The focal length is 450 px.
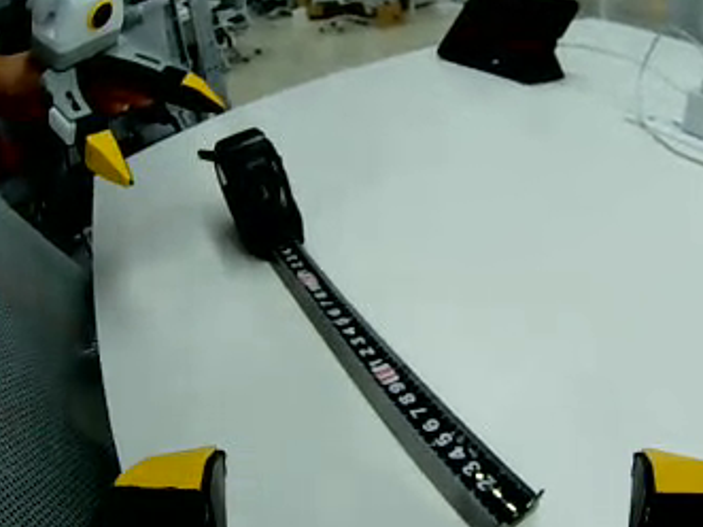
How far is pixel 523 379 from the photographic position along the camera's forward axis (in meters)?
0.220

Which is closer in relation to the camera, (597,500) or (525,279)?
(597,500)

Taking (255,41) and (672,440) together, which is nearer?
(672,440)

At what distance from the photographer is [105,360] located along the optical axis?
0.286 m

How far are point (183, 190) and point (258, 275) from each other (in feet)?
0.635

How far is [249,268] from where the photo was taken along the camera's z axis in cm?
33.6

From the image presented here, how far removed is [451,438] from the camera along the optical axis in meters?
0.193

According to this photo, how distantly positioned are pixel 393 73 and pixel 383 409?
1.835 ft

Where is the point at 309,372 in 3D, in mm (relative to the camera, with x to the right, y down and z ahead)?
(-25, 62, 252)

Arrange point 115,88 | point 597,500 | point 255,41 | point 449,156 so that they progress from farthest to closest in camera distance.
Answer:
point 255,41, point 449,156, point 115,88, point 597,500

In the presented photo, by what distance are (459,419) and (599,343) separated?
97 mm

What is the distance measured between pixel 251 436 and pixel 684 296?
276 mm

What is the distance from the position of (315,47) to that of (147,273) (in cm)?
370.8

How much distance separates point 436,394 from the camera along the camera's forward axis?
225mm

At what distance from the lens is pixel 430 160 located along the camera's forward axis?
0.410m

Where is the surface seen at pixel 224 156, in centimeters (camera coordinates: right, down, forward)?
(-9.7, -7.8, 32.2)

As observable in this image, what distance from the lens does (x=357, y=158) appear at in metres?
0.439

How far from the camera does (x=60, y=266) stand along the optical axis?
0.359 meters

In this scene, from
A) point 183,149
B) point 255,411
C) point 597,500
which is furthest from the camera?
point 183,149

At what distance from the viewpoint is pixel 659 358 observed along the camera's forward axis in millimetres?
205

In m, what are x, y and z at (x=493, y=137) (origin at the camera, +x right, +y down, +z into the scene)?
(0.144, -0.130, 0.431)

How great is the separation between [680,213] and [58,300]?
0.527 m

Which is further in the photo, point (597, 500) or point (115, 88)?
point (115, 88)
